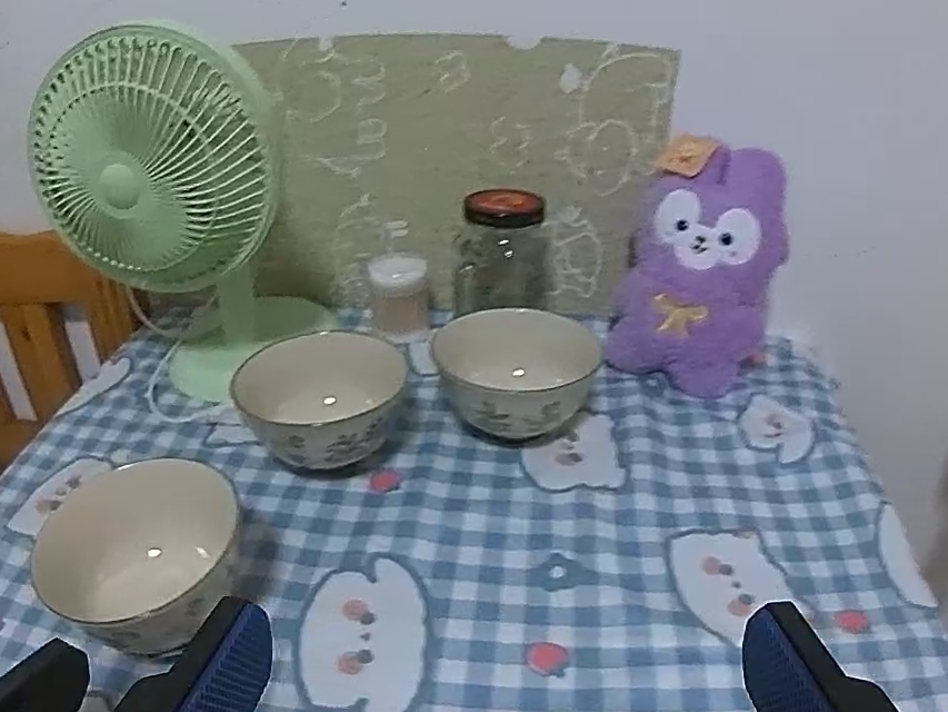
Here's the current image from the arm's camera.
**If this photo were mirrored horizontally, would the green fan appear to the left or right of the purple plush toy?**
Right.

**If the purple plush toy and the green fan were both pushed rightward across the camera's view, which of the green fan or the purple plush toy would be in the lead?**
The purple plush toy.

